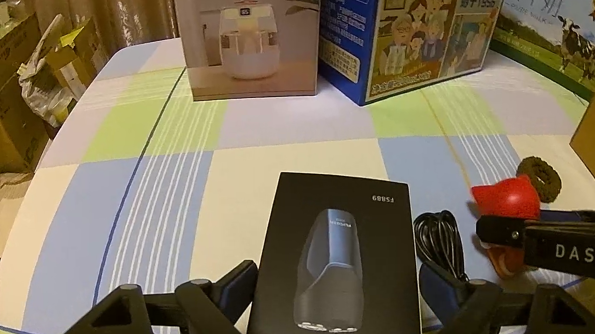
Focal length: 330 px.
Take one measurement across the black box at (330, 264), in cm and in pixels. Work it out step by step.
Physical size ≈ 6.6 cm
Endpoints: (260, 264), (415, 266)
Size in pixels = √((415 − 260)² + (266 − 264)²) = 155 px
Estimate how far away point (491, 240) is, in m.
0.183
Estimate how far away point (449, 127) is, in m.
0.309
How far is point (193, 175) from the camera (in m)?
0.243
